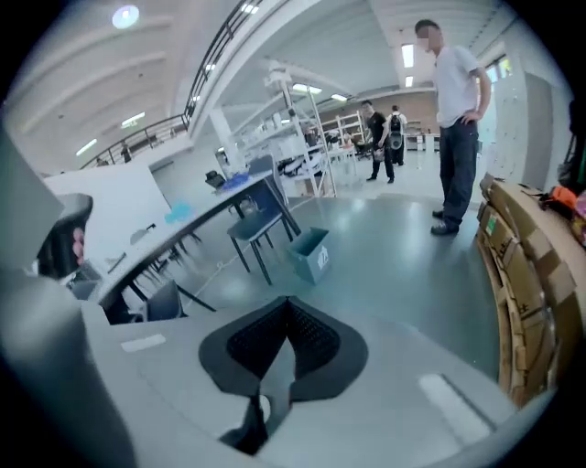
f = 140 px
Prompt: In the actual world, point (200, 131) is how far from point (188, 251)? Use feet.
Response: around 11.1 feet

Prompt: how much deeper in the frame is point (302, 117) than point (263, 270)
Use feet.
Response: around 2.4 feet

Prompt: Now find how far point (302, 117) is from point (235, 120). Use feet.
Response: around 11.1 feet

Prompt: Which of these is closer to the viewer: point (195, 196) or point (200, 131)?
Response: point (200, 131)

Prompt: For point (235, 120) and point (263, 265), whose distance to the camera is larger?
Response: point (235, 120)

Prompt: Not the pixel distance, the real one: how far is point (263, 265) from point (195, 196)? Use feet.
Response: around 17.8 feet

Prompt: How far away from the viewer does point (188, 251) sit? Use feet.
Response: around 6.6 feet

